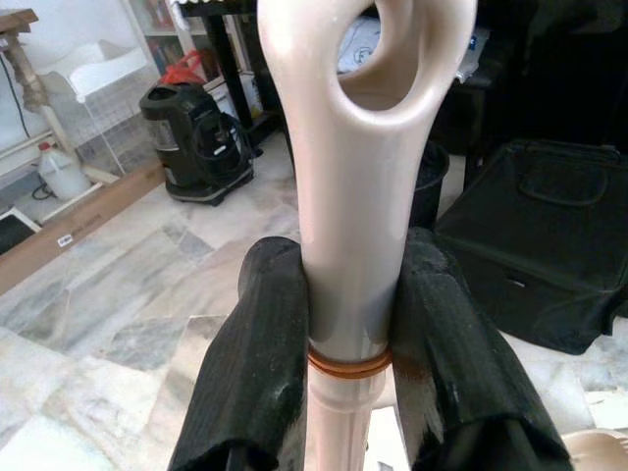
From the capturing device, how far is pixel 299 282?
78 millimetres

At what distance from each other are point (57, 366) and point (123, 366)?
0.660ft

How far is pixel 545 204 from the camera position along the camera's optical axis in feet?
2.991

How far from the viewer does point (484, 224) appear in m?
0.887

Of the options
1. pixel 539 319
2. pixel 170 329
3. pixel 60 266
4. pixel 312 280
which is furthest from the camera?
pixel 60 266

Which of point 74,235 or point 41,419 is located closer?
point 41,419

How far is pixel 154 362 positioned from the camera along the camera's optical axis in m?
1.041

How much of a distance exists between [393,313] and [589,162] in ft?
3.753

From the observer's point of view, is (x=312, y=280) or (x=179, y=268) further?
(x=179, y=268)

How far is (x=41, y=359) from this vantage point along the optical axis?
1108 millimetres

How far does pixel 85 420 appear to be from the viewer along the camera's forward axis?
0.951 meters

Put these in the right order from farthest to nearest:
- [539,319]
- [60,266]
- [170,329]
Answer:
[60,266] → [170,329] → [539,319]

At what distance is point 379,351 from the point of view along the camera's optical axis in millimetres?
94

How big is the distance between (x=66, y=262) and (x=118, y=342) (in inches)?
19.57

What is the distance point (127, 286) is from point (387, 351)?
1.339 metres

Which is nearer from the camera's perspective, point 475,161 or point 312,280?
point 312,280

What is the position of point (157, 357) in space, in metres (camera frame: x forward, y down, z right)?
(1.050, 0.324, -0.429)

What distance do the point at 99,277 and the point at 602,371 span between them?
1.429 m

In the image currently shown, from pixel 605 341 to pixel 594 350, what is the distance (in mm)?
39

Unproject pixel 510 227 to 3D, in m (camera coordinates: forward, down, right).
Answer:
(0.873, -0.018, 0.418)

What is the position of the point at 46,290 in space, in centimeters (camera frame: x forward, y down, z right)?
(131.7, 18.5, -90.9)

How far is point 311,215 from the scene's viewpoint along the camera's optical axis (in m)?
0.074

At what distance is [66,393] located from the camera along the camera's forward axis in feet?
3.328
